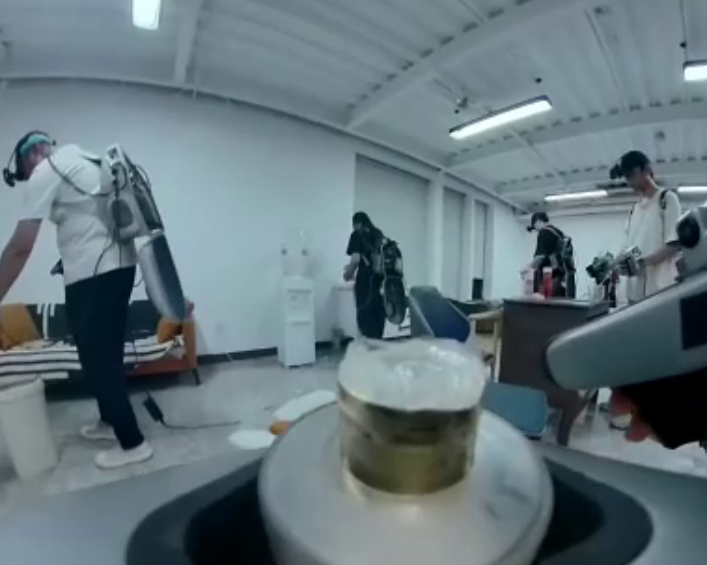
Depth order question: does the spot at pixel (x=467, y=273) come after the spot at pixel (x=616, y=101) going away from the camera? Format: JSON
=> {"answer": true}
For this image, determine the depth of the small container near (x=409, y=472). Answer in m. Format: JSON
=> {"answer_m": 0.06}
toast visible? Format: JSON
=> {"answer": false}
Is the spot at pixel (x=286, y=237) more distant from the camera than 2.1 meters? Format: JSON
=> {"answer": true}
